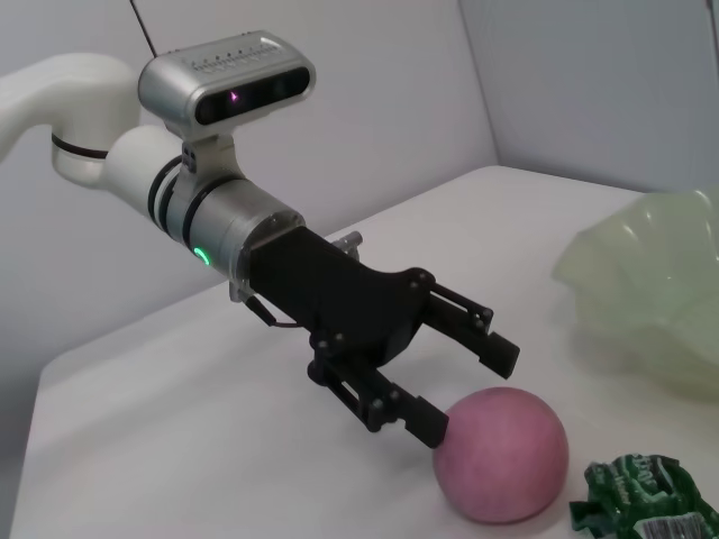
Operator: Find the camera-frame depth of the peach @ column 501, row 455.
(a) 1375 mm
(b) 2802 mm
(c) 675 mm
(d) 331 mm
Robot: (d)
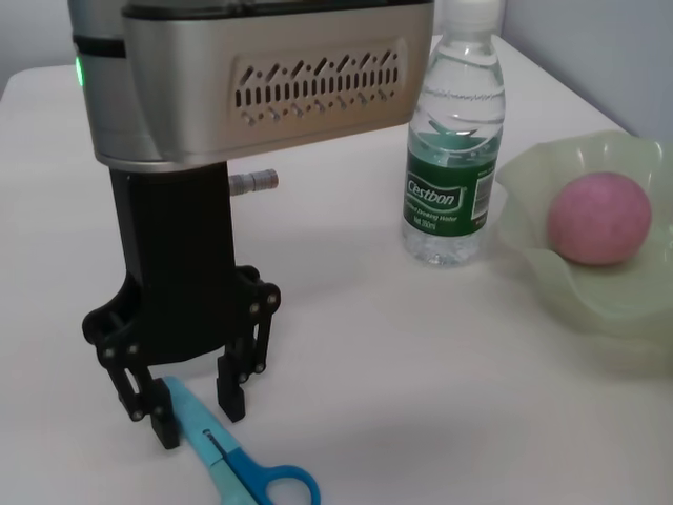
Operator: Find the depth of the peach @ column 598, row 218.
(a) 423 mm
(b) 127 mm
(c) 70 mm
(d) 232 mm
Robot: (a)
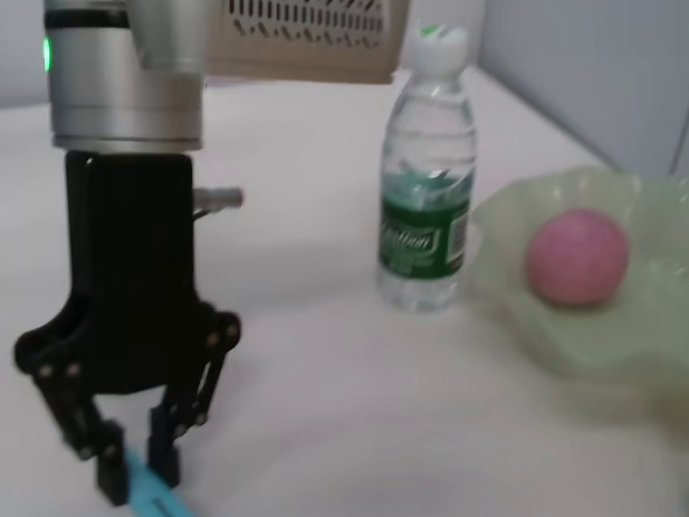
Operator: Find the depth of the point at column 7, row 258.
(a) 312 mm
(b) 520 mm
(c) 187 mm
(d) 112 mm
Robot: (b)
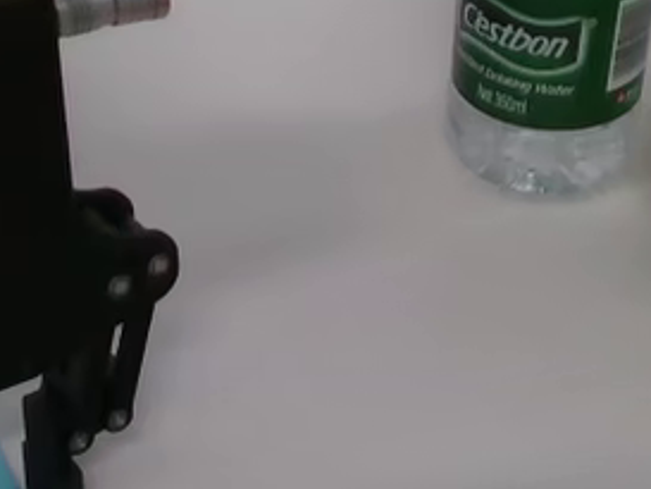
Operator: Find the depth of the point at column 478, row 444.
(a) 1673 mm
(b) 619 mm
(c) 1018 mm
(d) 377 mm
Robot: (d)
